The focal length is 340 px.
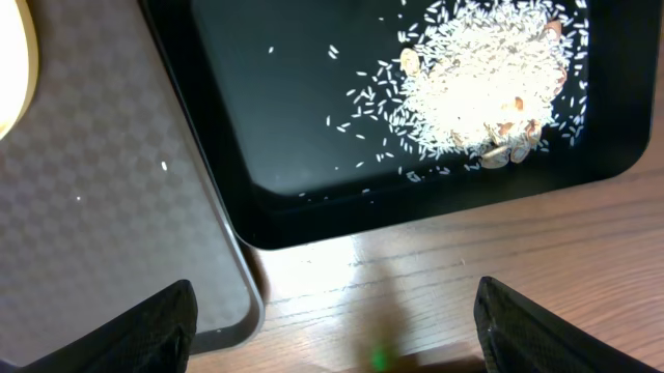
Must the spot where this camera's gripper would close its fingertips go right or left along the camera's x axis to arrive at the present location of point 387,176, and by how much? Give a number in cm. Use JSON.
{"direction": "right", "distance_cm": 4.5}

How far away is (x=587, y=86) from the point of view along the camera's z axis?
233mm

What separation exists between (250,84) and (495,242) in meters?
0.234

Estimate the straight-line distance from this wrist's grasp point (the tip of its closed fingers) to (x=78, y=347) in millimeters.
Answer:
57

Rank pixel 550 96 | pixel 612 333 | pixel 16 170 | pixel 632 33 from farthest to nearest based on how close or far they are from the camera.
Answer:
pixel 612 333 → pixel 16 170 → pixel 550 96 → pixel 632 33

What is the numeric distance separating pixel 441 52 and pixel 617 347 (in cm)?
33.8

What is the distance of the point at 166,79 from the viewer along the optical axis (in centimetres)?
23.3

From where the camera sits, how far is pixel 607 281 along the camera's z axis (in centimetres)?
29.8

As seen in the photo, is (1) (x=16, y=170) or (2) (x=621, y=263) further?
(2) (x=621, y=263)

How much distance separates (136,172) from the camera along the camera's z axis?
0.851 ft

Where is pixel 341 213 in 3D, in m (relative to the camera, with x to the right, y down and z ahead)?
(0.010, 0.022, 0.252)

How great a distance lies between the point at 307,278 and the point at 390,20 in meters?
0.214

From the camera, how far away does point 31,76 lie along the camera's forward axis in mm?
227

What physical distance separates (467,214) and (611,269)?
0.146 meters

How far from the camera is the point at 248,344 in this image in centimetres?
32.7

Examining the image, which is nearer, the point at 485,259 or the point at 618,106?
the point at 618,106

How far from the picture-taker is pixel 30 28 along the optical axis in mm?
216

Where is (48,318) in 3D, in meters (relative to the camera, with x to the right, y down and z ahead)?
(-0.263, 0.126, 0.313)

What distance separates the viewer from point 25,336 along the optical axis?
320 millimetres

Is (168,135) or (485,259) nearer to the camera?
(168,135)

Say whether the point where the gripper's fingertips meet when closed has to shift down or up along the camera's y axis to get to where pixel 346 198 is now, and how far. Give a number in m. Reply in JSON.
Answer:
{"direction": "up", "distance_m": 0.024}

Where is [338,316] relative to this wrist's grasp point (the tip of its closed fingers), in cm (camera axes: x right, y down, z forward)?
(0.9, 8.8, 21.8)

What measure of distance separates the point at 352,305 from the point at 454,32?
0.236 m

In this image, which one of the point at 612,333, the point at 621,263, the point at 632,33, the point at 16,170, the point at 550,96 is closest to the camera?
the point at 632,33

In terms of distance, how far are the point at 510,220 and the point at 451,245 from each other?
0.051m

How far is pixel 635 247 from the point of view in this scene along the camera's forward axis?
0.935 feet

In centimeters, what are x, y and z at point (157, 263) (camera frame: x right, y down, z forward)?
(-14.9, 6.8, 29.0)
